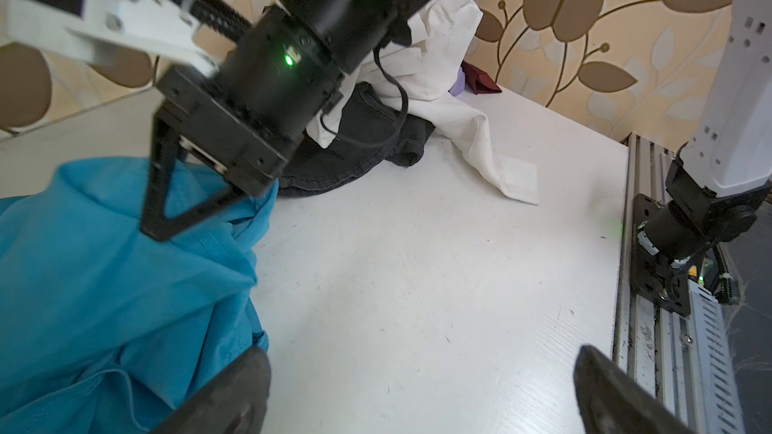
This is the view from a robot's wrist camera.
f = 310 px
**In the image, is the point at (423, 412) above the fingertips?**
No.

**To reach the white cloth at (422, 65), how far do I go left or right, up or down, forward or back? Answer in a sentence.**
Shift 0.004 m to the right, 0.035 m up and 0.418 m forward.

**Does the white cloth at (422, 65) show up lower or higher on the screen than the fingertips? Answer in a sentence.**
The white cloth at (422, 65) is higher in the picture.

